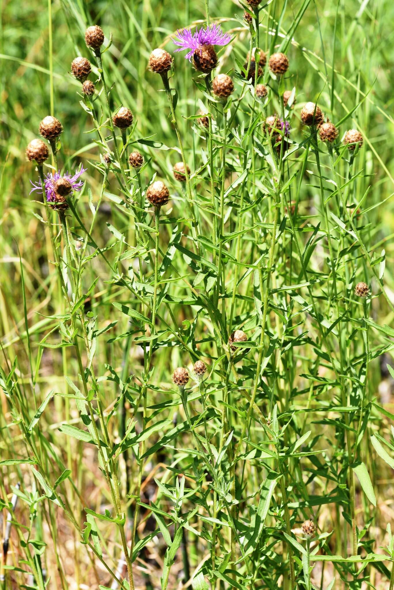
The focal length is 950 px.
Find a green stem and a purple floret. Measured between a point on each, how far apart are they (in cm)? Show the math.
Green stem: at (184, 160), depth ≈ 57.9 cm
Purple floret: at (200, 39), depth ≈ 59.2 cm
Gap across the image ≈ 7.8 cm
Depth gap = 59.2 − 57.9 = 1.3 cm
Total distance = √(gap across the image² + depth gap²) = √(7.8² + 1.3²) = 7.9 cm
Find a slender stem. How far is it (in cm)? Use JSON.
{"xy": [221, 215], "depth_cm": 58.6}
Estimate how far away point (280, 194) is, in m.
0.603
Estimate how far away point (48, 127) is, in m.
0.602
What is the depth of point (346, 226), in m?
0.655
